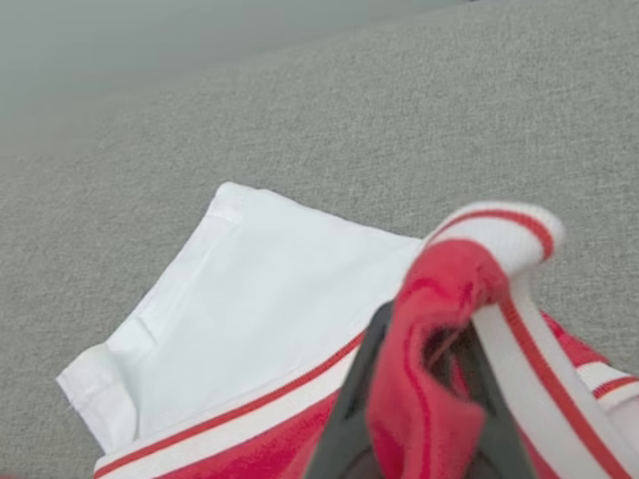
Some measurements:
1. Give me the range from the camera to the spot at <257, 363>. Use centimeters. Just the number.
23.5
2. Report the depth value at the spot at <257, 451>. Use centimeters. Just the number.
21.3
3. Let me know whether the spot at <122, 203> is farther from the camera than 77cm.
no
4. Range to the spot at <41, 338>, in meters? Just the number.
0.313
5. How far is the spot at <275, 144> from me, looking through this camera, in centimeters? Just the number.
31.9
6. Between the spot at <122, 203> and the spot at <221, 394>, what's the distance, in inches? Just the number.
5.9
